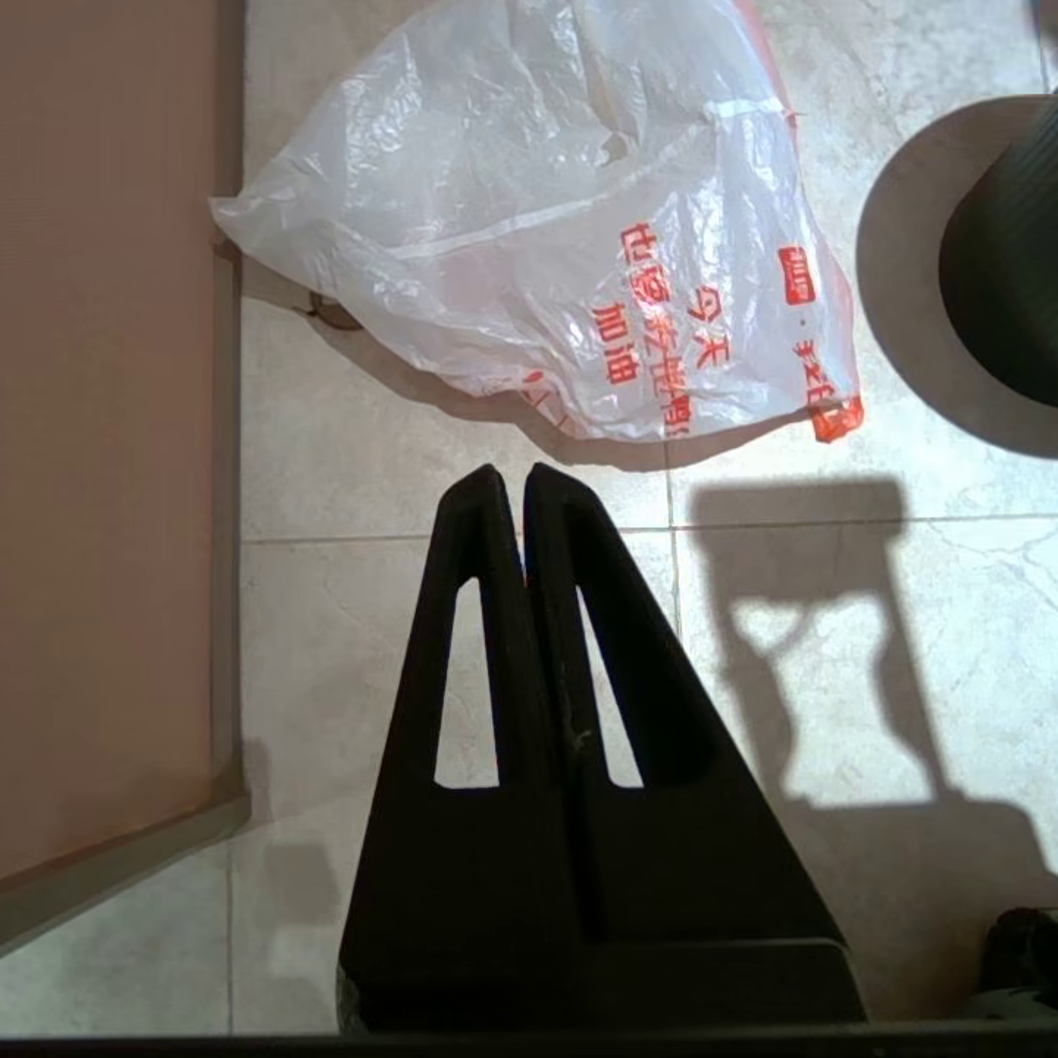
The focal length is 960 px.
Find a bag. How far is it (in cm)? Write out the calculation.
Location: (529, 188)
Edge pixels: (216, 220), (813, 220)
Apparent size = 813 - 216 = 597 px
True size ~ 37.8 cm
Distance from the camera = focal length * true size / apparent size = 960 * 37.8 / 597 = 60.8 cm
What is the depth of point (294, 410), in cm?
69.5
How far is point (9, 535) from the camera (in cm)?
38.5
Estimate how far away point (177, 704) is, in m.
0.55
